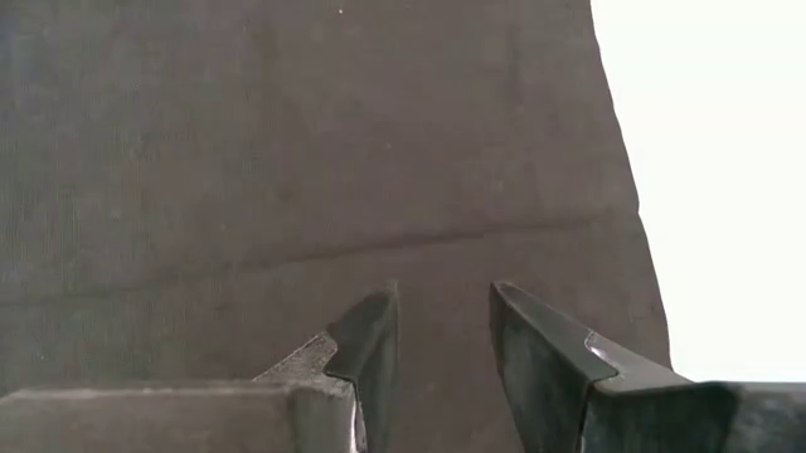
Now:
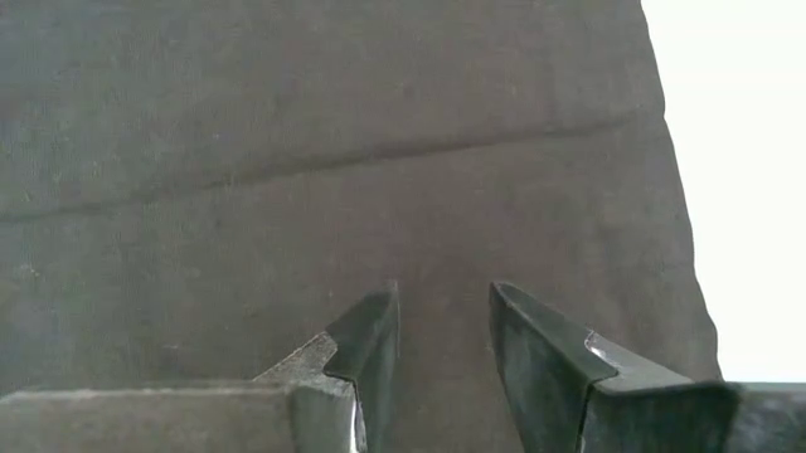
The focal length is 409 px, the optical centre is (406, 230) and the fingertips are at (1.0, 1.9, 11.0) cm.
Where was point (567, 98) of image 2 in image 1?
[549, 195]
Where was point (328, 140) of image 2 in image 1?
[326, 231]
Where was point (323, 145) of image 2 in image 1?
[321, 236]
